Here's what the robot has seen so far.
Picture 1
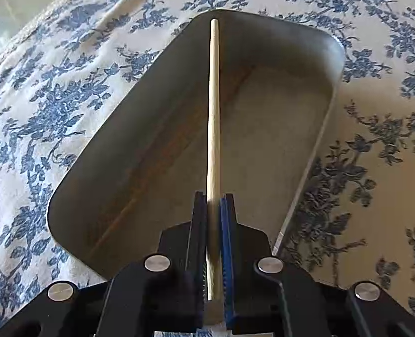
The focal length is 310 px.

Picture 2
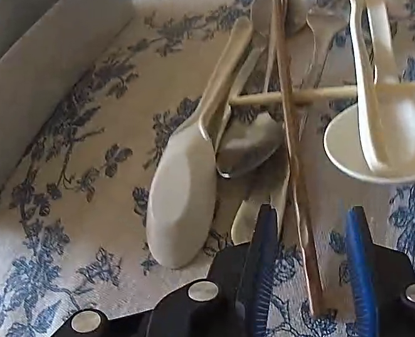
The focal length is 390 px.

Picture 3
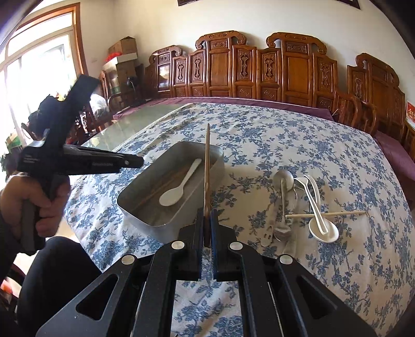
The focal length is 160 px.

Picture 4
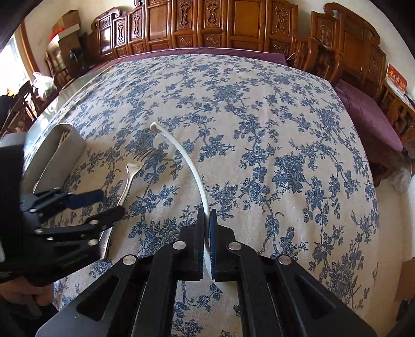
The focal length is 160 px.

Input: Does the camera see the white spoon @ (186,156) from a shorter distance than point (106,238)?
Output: Yes
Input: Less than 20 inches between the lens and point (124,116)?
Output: Yes
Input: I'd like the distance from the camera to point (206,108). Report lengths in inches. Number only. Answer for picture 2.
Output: 7.2
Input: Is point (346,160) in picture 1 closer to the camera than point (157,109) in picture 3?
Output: Yes
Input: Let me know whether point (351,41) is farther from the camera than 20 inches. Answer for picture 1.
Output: No
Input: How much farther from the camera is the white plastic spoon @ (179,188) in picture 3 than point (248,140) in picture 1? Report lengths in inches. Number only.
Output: 3.5
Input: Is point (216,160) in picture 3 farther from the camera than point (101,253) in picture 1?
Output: Yes
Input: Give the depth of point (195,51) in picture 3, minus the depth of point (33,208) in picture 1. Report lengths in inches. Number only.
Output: 41.1
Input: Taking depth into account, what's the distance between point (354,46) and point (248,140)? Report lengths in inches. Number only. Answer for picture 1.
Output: 6.0
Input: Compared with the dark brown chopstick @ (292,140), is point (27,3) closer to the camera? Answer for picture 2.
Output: No
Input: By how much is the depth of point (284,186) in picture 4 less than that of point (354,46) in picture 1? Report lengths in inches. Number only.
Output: 2.9
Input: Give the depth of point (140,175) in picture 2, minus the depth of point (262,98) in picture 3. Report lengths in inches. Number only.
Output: -39.6
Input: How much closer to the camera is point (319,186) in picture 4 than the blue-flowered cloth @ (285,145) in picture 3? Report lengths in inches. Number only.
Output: 8.6
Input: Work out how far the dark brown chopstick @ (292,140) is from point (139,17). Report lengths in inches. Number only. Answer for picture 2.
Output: 7.2
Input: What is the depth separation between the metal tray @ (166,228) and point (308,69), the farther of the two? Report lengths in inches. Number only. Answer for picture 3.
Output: 26.4
